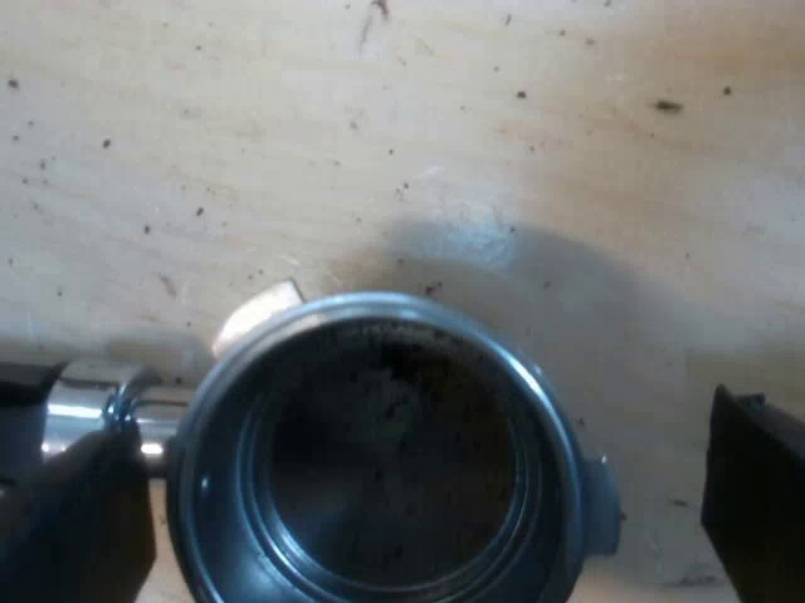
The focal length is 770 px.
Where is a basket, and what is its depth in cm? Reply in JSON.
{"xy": [377, 308], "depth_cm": 10.0}
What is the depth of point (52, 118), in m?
0.149
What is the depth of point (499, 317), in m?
0.141
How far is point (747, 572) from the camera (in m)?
0.096
